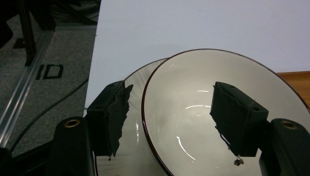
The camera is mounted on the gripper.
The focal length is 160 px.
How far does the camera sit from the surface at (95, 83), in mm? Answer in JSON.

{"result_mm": 196}

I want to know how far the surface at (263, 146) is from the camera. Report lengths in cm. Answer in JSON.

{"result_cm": 7.1}

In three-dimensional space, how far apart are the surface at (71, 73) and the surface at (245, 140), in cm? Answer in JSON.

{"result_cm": 108.1}

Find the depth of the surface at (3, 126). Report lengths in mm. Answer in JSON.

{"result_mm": 784}

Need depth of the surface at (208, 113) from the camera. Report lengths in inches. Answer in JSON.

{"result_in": 6.9}

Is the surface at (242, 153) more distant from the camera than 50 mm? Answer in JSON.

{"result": true}

